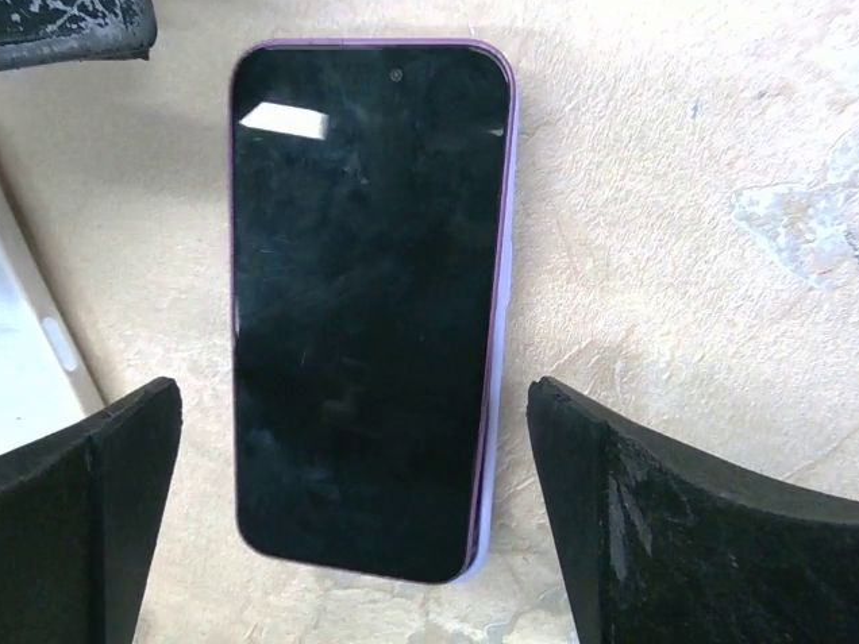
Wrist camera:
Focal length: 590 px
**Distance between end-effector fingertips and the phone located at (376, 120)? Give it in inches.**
From the end effector fingertips to the phone located at (376, 120) it is 2.6 in.

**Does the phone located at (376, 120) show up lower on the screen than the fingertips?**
No.

